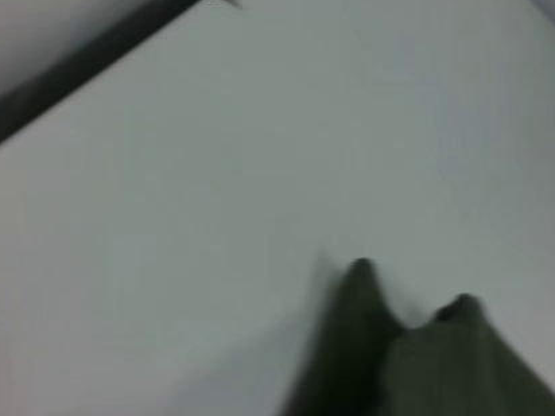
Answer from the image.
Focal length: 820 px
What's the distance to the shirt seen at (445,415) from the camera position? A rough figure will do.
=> 14 in.
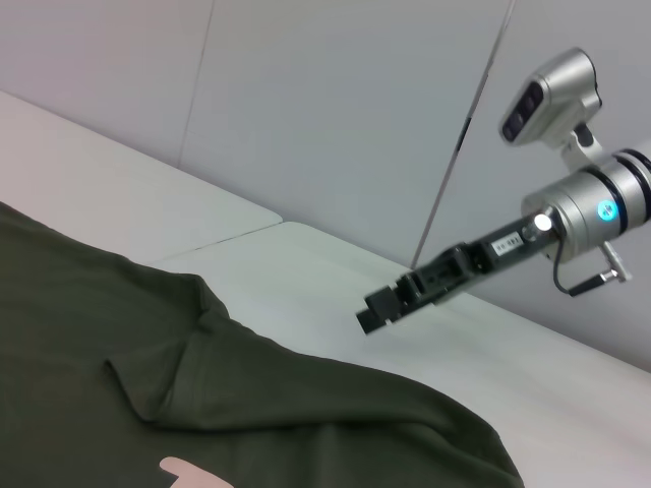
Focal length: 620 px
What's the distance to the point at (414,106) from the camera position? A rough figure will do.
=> 31 in.
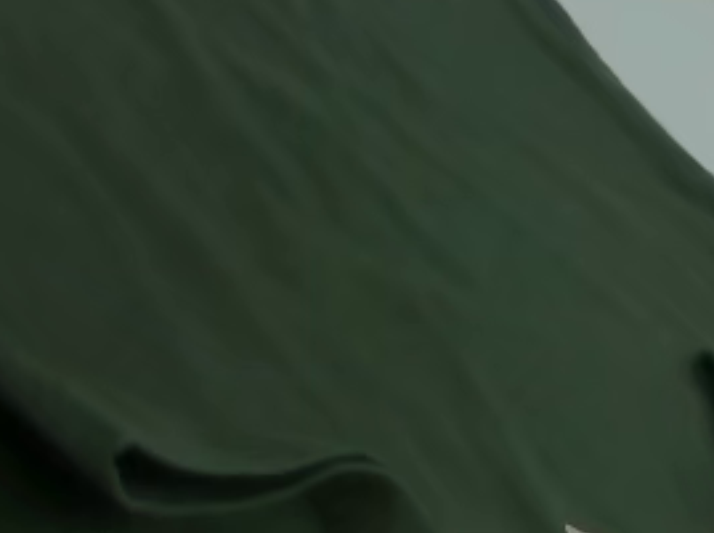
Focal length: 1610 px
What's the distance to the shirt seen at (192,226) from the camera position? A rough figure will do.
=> 16 in.
